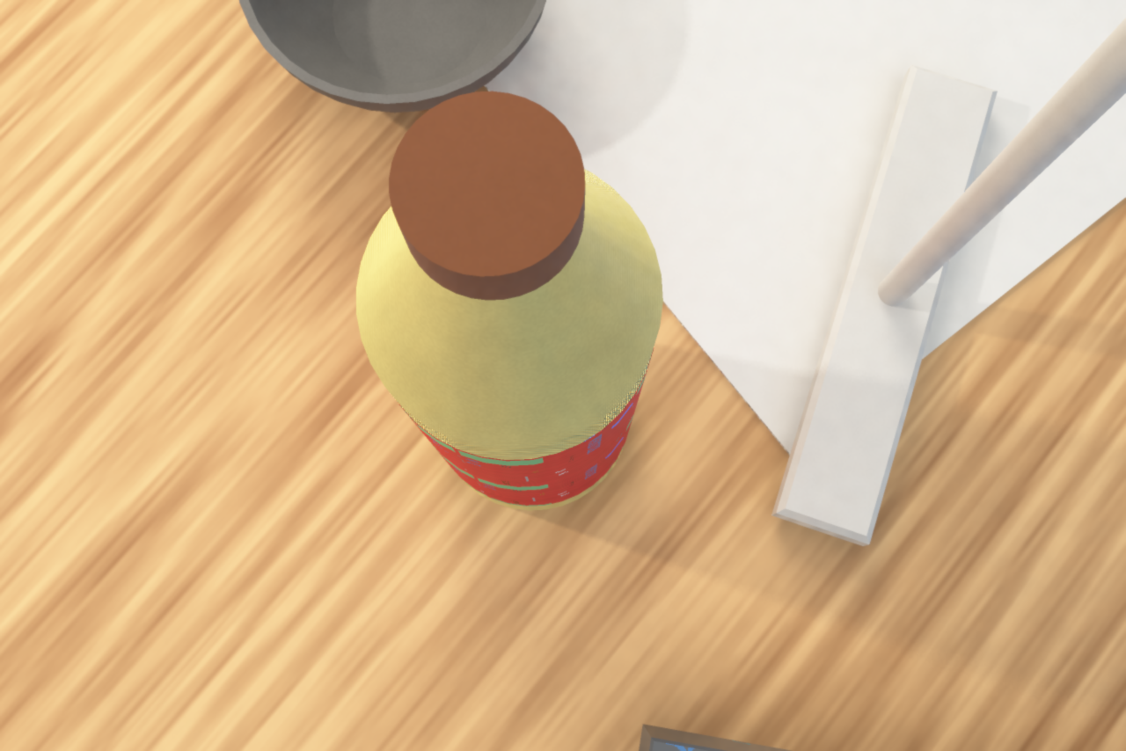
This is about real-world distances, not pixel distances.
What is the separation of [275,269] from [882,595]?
22.6 cm

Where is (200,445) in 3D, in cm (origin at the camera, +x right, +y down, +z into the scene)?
(-11.9, 2.3, 36.5)

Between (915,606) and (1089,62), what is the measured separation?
19.3cm

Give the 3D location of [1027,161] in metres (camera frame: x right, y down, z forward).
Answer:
(0.102, -0.047, 0.246)

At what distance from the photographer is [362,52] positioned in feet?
1.271

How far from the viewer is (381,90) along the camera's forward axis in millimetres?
379

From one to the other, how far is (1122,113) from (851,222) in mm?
103

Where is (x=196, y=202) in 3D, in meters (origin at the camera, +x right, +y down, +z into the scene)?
(-0.126, -0.059, 0.382)

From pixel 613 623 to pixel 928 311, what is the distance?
0.142 meters

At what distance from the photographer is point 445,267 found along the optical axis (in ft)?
0.548

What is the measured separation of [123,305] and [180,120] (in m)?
0.068

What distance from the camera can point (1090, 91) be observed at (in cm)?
21.5

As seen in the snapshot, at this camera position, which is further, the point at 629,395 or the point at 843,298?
the point at 843,298

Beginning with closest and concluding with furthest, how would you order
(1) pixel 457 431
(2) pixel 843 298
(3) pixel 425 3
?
(1) pixel 457 431
(2) pixel 843 298
(3) pixel 425 3

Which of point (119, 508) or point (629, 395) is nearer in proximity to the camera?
point (629, 395)

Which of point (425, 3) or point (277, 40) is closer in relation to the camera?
point (277, 40)

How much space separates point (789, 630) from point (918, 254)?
4.84 inches

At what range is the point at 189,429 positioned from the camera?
366 millimetres

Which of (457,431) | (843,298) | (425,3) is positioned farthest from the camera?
(425,3)

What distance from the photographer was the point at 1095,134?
0.383 meters

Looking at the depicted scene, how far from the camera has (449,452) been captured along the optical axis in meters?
0.260

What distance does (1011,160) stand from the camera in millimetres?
251

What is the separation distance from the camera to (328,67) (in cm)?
37.8
